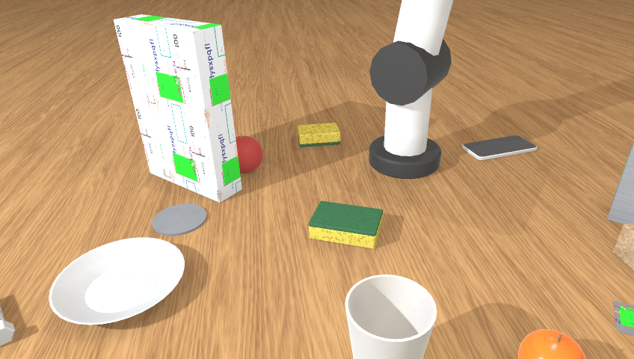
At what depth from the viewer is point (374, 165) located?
0.86 metres

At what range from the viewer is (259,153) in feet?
2.79

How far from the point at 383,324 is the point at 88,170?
27.68 inches

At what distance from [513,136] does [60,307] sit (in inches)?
35.11

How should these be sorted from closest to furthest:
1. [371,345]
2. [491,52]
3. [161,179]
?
[371,345]
[161,179]
[491,52]

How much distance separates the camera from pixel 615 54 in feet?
5.13

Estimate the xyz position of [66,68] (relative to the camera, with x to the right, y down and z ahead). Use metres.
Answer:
(-0.891, -0.396, 1.592)

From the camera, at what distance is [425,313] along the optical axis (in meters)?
0.43

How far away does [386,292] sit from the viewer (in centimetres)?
46.3

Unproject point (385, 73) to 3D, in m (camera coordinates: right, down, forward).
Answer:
(0.118, -0.183, 0.773)

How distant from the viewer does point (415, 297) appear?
448mm

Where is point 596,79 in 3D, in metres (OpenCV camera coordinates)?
(0.830, -0.296, 1.324)

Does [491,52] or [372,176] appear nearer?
[372,176]

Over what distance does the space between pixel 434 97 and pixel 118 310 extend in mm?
959

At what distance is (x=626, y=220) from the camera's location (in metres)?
0.69

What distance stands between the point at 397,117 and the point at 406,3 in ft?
0.64

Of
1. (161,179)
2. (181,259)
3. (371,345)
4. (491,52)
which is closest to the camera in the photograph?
(371,345)

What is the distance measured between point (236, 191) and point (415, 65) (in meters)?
0.38

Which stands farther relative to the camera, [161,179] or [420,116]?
[161,179]

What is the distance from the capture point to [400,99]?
2.550 feet

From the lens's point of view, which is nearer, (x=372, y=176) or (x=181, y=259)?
(x=181, y=259)

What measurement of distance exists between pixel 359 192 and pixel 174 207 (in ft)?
1.07

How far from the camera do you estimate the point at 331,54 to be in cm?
166.8
